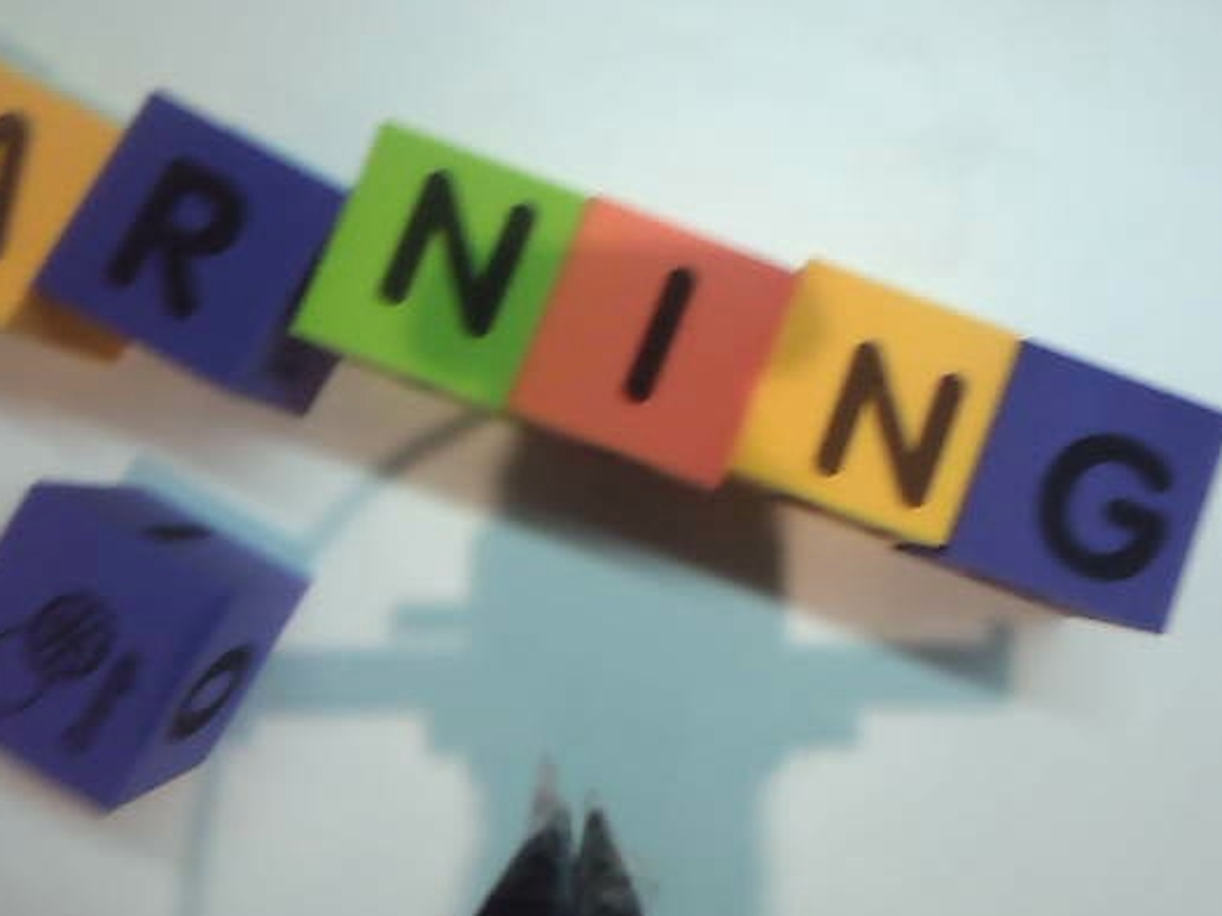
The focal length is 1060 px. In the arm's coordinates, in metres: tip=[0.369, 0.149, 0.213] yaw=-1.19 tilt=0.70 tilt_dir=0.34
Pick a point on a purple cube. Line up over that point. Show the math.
Purple cube: at (188, 251)
Going straight down, the gripper lands at: (620, 669)
Offset right in the image ≈ -0.098 m
Offset up in the image ≈ 0.095 m
Image right, in the arm's axes = (cos(yaw), sin(yaw)) = (cos(-1.19), sin(-1.19)) = (0.372, -0.928)
Image up, in the arm's axes = (-sin(yaw), cos(yaw)) = (0.928, 0.372)
Move = offset right × image right + offset up × image up = -0.098 × (0.372, -0.928) + 0.095 × (0.928, 0.372) = (0.052, 0.126) m
New position = tip + move = (0.369, 0.149) + (0.052, 0.126) = (0.421, 0.275) m
Distance to move = √(0.052² + 0.126²) = 0.136 m
Lined up before the move (within 0.02 m)? 0.136 ≥ 0.02, so no
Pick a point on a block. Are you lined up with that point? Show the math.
Block: at (106, 643)
Going straight down, the gripper lands at: (620, 669)
Offset right in the image ≈ -0.111 m
Offset up in the image ≈ 0.009 m
Image right, in the arm's axes = (cos(yaw), sin(yaw)) = (cos(-1.19), sin(-1.19)) = (0.372, -0.928)
Image up, in the arm's axes = (-sin(yaw), cos(yaw)) = (0.928, 0.372)
Move = offset right × image right + offset up × image up = -0.111 × (0.372, -0.928) + 0.009 × (0.928, 0.372) = (-0.033, 0.106) m
New position = tip + move = (0.369, 0.149) + (-0.033, 0.106) = (0.336, 0.255) m
Distance to move = √((-0.033)² + 0.106²) = 0.111 m
Lined up (within 0.02 m)? 0.111 ≥ 0.02, so no
